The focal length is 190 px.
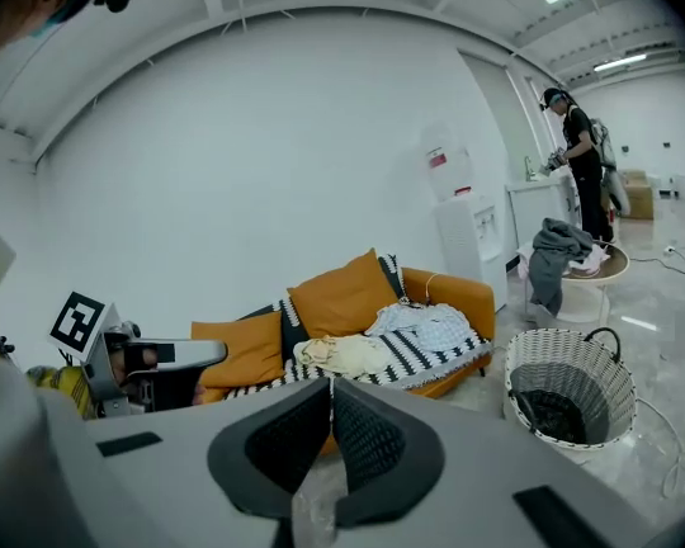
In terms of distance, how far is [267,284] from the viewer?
103.8 centimetres

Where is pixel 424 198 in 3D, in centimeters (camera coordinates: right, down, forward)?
(55.2, -51.2, 122.0)

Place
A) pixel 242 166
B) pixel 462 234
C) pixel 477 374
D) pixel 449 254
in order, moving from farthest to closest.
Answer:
pixel 449 254 > pixel 462 234 > pixel 242 166 > pixel 477 374

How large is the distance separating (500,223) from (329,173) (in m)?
1.53

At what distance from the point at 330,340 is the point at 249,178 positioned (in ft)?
3.15

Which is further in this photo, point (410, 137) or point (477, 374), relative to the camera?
point (410, 137)

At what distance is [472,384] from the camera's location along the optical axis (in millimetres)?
771

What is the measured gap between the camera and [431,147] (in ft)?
3.36

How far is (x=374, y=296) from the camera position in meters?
0.94

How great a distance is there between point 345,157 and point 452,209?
713 mm

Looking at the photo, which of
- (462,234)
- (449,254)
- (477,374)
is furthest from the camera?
(449,254)

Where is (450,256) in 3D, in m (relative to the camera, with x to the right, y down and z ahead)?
(0.751, -0.126, 1.249)

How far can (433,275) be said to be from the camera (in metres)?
0.89

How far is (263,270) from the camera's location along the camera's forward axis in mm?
1026

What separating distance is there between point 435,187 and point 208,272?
1.51 metres

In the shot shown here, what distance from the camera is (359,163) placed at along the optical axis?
3.571 feet

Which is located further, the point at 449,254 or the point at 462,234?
the point at 449,254

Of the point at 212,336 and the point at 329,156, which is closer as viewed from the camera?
the point at 212,336

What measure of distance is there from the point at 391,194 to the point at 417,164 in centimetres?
31.9

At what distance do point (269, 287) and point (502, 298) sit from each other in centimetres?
156.7

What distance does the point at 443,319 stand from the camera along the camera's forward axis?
0.72 meters

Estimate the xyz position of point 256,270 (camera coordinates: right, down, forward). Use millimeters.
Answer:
(-478, -22, 1016)

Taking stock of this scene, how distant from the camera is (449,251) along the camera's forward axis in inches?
49.00
